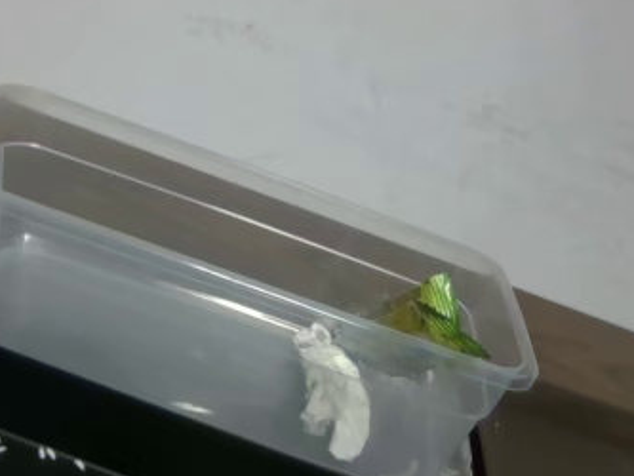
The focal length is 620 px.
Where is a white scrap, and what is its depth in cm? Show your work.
Position in the image: (339, 402)
Edge pixels: (306, 394), (363, 389)
Size in the image = √((363 - 306)² + (394 - 389)²) = 57 px
True size ≈ 2.7 cm
Distance = focal length · true size / size in the image = 620 · 2.7 / 57 = 29.4 cm
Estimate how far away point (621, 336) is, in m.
0.607
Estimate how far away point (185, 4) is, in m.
0.529
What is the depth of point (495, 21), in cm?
50.5
